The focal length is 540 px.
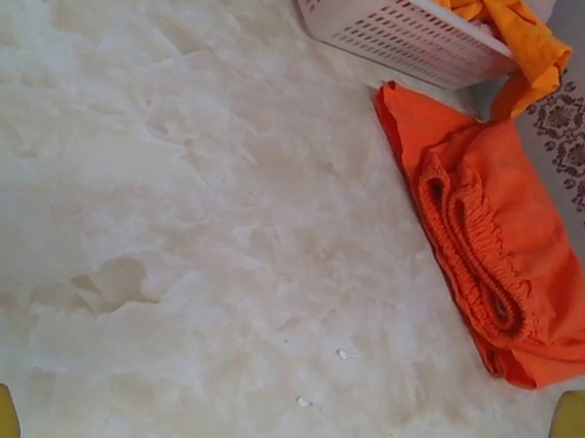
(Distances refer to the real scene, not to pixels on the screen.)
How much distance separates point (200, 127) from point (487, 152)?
1.042 ft

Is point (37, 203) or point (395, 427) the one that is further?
point (395, 427)

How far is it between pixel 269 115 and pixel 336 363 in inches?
7.44

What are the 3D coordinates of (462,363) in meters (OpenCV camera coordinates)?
(0.139, 0.119, 0.443)

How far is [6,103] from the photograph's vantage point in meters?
0.26

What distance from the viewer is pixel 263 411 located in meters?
0.29

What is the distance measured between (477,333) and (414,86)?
0.30m

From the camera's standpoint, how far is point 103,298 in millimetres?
254

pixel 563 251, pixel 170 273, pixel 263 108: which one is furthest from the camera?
pixel 563 251

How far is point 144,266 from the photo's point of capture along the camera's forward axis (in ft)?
0.91

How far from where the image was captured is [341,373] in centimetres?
34.2

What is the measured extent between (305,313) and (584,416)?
261mm

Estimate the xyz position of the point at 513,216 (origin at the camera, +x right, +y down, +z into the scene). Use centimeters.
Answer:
(21.2, -0.3, 52.1)

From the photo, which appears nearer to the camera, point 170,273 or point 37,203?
point 37,203

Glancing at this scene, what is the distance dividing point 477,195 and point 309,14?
22.5 centimetres

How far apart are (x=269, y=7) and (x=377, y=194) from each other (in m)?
0.19

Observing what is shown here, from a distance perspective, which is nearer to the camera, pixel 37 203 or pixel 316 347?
pixel 37 203

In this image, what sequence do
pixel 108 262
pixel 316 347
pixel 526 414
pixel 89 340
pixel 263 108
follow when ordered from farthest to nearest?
pixel 526 414
pixel 263 108
pixel 316 347
pixel 108 262
pixel 89 340

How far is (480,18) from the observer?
1.820 feet

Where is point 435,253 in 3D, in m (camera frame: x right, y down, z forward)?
(0.129, 0.031, 0.489)

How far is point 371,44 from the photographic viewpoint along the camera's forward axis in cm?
51.9

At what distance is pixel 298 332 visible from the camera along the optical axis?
0.33 meters

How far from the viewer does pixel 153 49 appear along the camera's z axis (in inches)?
13.86
